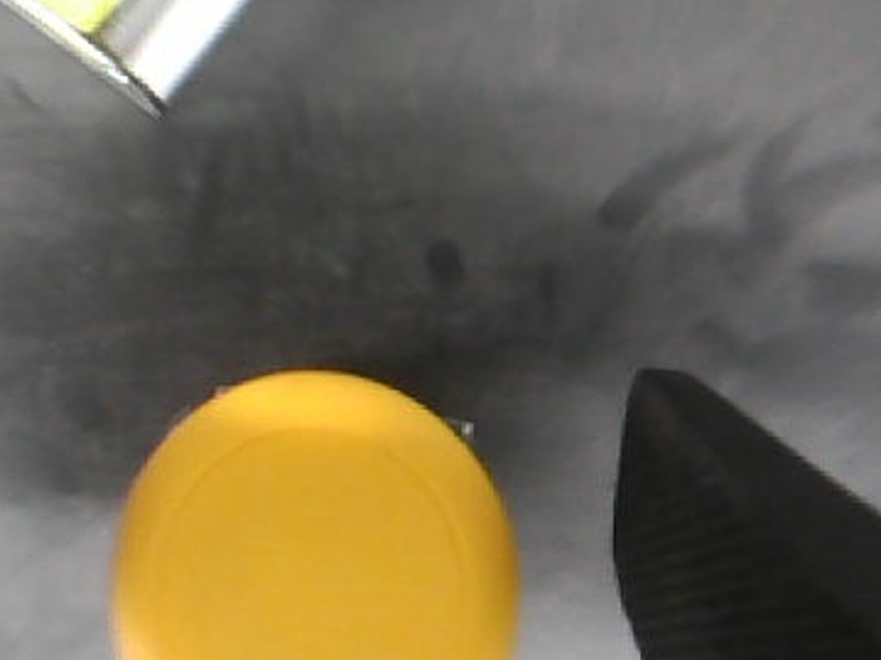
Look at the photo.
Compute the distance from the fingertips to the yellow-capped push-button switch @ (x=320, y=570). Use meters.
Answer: 0.010
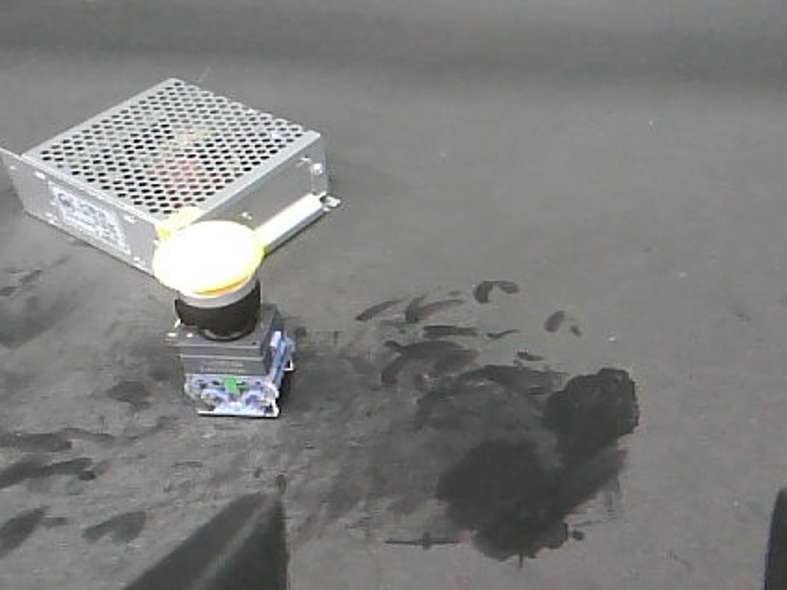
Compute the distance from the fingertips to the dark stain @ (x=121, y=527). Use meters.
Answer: 0.266
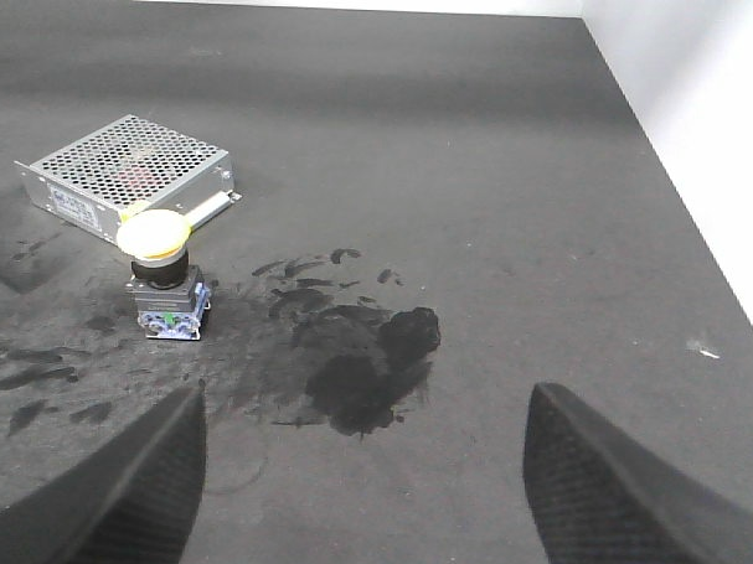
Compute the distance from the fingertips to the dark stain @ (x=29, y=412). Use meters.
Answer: 0.288
